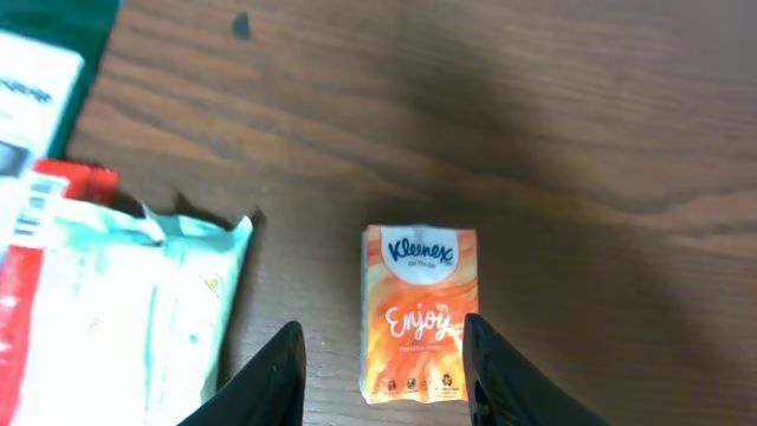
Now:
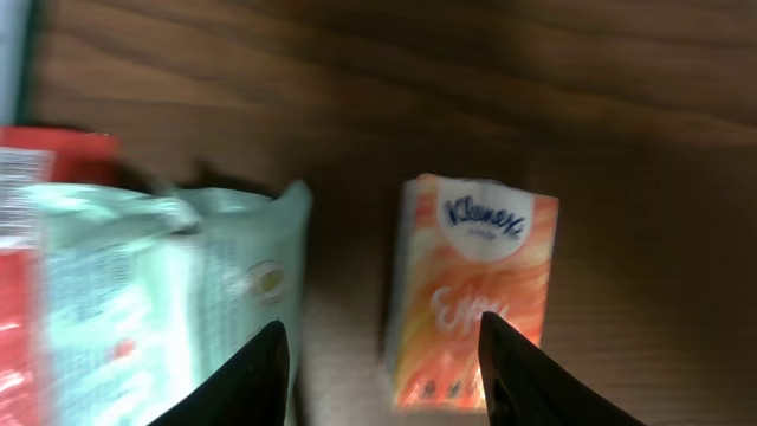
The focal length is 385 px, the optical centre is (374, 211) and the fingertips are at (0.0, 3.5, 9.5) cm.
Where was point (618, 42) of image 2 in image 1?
[511, 138]
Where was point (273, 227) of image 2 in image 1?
[220, 248]
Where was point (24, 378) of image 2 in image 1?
[11, 346]
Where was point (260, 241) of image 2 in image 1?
[207, 257]
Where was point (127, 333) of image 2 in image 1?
[97, 313]
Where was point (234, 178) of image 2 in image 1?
[200, 211]
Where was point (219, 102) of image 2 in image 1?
[201, 156]
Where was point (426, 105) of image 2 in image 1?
[355, 172]
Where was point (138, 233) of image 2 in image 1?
[120, 242]
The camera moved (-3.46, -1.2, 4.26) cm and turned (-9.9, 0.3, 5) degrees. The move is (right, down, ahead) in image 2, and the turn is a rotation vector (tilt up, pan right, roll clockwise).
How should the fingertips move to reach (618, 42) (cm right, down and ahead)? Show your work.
Match in image 1: (511, 138)
Lens distortion: small
With the camera's turn undone = (511, 138) rotated by (9.9, -0.3, -5) degrees = (506, 54)
Parallax in x = 506 - 618 = -112 px
Pixels from centre = 506 - 374 = 132 px
Depth = (focal length * move right - pixels from centre * move ahead) / parallax = (385 * (-3.46) - 132 * 4.26) / (-112) = (-1332.1 - 562.32) / (-112) = -1894.42 / (-112) = 16.9 cm
Right of the camera = (x - centre x) * depth / focal length = (618 - 374) * 16.9 / 385 = 10.7 cm
Down from the camera = (y - centre y) * depth / focal length = (42 - 211) * 16.9 / 385 = -7.4 cm
Offset = (right, down, depth) - fingertips = (10.7, -7.4, 16.9) - (0.0, 3.5, 9.5) = (10.7, -10.9, 7.4) cm
Would the fingertips close on that exact spot? no
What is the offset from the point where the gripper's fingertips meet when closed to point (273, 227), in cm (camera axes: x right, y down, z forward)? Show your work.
Match in image 1: (220, 248)
Lens distortion: small
With the camera's turn undone = (220, 248) rotated by (9.9, -0.3, -5) degrees = (219, 195)
Parallax in x = 219 - 273 = -54 px
Pixels from centre = 219 - 374 = -155 px
Depth = (focal length * move right - pixels from centre * move ahead) / parallax = (385 * (-3.46) - (-155) * 4.26) / (-54) = (-1332.1 - (-660.3)) / (-54) = -671.8 / (-54) = 12.4 cm
Right of the camera = (x - centre x) * depth / focal length = (273 - 374) * 12.4 / 385 = -3.3 cm
Down from the camera = (y - centre y) * depth / focal length = (227 - 211) * 12.4 / 385 = 0.5 cm
Offset = (right, down, depth) - fingertips = (-3.3, 0.5, 12.4) - (0.0, 3.5, 9.5) = (-3.3, -3.0, 2.9) cm
Would the fingertips close on that exact spot? no
